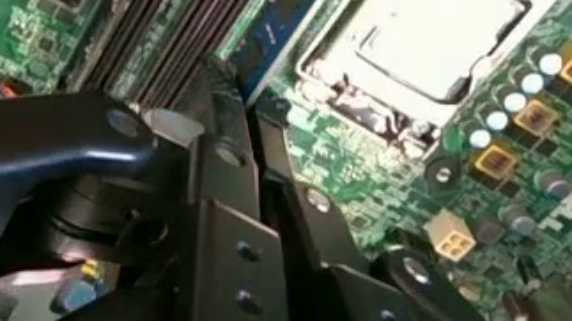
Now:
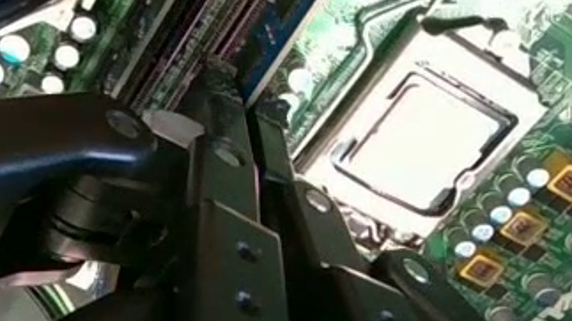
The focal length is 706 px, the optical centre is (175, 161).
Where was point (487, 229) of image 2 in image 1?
[502, 117]
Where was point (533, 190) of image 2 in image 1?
[547, 80]
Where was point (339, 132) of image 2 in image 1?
[360, 15]
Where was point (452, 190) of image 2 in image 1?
[468, 79]
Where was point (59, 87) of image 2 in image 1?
out of view
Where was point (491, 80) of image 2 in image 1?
out of view
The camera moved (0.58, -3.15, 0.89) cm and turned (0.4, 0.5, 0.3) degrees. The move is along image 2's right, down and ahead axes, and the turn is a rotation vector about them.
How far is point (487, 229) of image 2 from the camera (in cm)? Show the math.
In image 1: (502, 117)
Lens distortion: small
With the camera's turn undone = (502, 117) rotated by (-0.4, -0.5, -0.3) degrees = (494, 120)
Disparity in y = 120 - 229 = -109 px
Pixels from centre = 120 - 161 = -41 px
Depth = (focal length * move down - pixels from centre * move ahead) / disparity = (706 * (-3.15) - (-41) * 0.89) / (-109) = (-2223.9 - (-36.49)) / (-109) = -2187.41 / (-109) = 20.1 cm
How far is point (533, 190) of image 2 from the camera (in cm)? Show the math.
In image 1: (547, 80)
Lens distortion: small
With the camera's turn undone = (547, 80) rotated by (-0.4, -0.5, -0.3) degrees = (538, 83)
Disparity in y = 83 - 190 = -107 px
Pixels from centre = 83 - 161 = -78 px
Depth = (focal length * move down - pixels from centre * move ahead) / disparity = (706 * (-3.15) - (-78) * 0.89) / (-107) = (-2223.9 - (-69.42)) / (-107) = -2154.48 / (-107) = 20.1 cm
